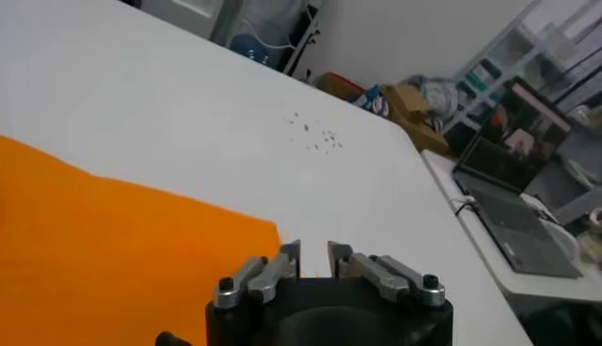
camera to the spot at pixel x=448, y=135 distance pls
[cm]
226.7 cm.

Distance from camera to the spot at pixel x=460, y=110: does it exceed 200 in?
Nope.

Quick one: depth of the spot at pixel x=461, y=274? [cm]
48.8 cm.

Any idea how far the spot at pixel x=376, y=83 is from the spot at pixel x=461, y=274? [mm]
1912 mm.

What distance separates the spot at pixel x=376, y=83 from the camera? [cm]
219.1 cm.

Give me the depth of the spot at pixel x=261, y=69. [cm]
56.0 cm.

